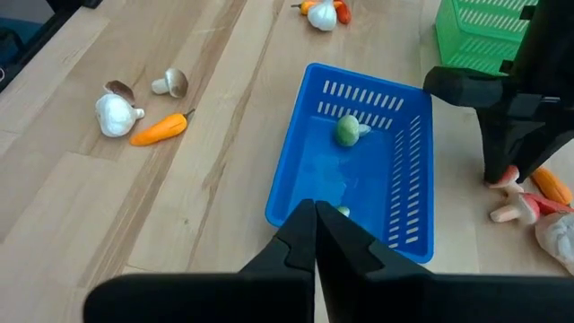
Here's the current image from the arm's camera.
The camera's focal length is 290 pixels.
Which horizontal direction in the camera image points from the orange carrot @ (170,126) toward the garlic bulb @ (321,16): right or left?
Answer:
right
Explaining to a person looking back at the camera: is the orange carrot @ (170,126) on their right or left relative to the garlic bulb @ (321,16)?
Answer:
right
